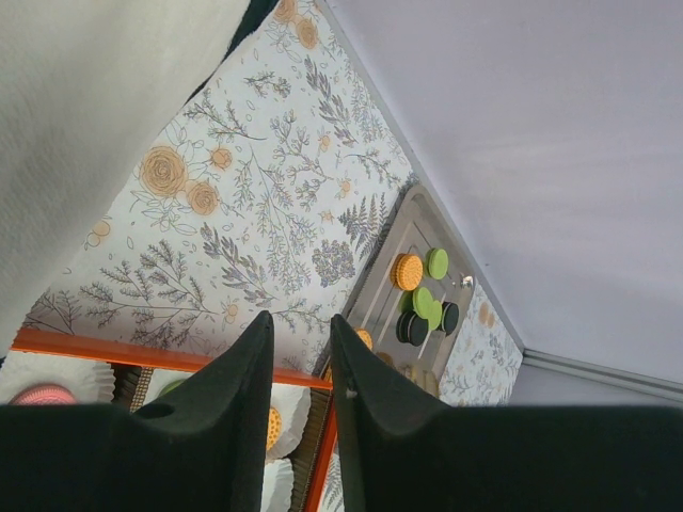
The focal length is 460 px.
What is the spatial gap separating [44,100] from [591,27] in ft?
1.43

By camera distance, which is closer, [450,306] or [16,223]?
[16,223]

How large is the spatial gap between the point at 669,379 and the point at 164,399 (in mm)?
1054

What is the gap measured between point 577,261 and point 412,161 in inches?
11.55

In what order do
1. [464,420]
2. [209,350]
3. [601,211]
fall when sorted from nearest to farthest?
[464,420] < [209,350] < [601,211]

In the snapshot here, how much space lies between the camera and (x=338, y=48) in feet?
1.60

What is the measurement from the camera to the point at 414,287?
621 mm

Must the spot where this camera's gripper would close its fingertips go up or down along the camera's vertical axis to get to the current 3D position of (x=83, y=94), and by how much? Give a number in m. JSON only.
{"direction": "up", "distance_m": 0.055}

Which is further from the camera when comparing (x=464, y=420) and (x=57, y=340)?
(x=57, y=340)

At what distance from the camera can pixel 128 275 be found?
33.5 cm

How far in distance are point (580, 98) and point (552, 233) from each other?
0.24 metres

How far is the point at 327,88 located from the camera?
480 mm

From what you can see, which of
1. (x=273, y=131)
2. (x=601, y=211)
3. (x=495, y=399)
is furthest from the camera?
(x=495, y=399)

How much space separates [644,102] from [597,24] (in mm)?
93

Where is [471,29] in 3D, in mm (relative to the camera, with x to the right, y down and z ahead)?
(120, -212, 438)

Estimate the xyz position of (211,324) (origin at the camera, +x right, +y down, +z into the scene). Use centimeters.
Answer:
(-11.5, 6.1, 39.6)

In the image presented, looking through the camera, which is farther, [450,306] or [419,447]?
[450,306]

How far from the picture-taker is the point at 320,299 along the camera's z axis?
1.641ft

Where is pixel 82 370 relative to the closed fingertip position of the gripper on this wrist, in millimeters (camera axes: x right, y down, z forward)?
(-168, 60, 156)

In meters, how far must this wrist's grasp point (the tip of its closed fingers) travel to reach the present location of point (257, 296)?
0.29

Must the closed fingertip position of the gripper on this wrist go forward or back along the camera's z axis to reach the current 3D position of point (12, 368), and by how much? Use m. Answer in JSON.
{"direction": "forward", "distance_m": 0.127}

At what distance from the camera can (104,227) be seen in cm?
31.8

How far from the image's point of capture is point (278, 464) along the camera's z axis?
17.36 inches

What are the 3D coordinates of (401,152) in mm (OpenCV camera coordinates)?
(75, -133, 594)

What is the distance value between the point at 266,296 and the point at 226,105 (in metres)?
0.18

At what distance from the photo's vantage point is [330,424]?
0.45 m

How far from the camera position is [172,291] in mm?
364
